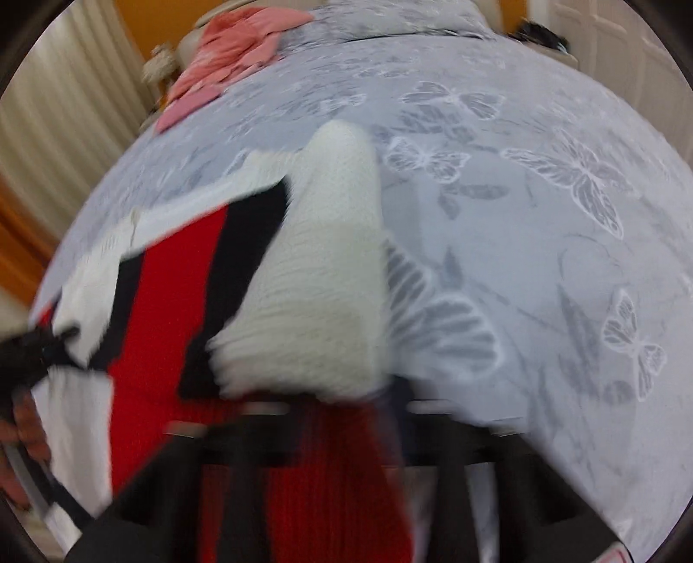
> Is the point at (410, 154) located more distant from the camera compared to the point at (399, 303)?
Yes.
> Of the point at (176, 92) and the point at (497, 410), which is a longer way from the camera? Reply in plain English.
The point at (176, 92) sits farther back.
> Guess how far the point at (349, 135) is from the lens. A rough figure will do. Reply in plain English.
The depth is 17 cm.
> Which sits further from the lens, the point at (502, 452) or the point at (165, 312)? Reply in plain English.
Farther: the point at (165, 312)
> Judging from the image, how far is the point at (399, 303) from the point at (349, 135)? A rough figure will do. Reply in plain English.
I get 12 cm.
